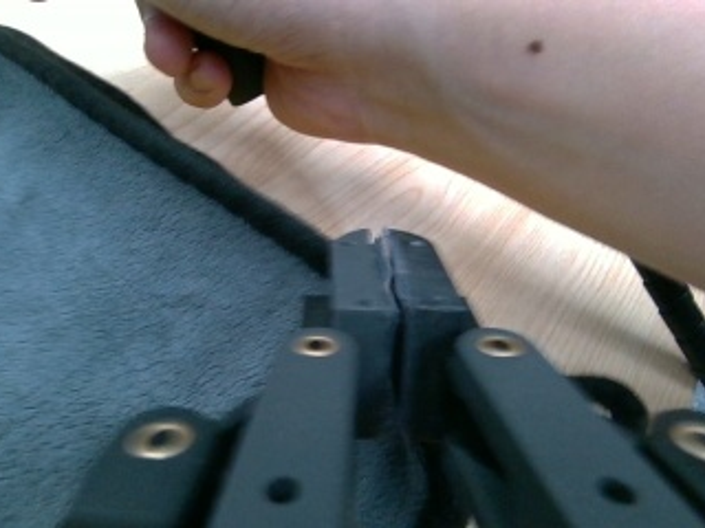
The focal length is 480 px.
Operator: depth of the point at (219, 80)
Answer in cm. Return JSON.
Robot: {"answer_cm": 17.0}
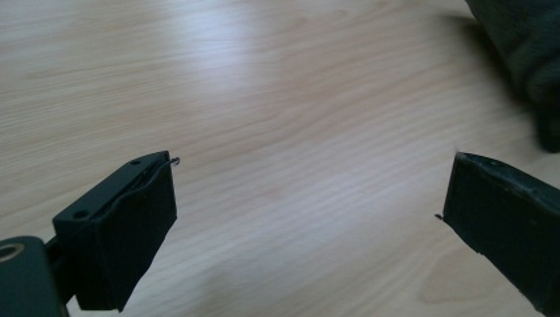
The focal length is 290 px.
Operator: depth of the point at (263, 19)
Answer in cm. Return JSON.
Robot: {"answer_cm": 25.4}
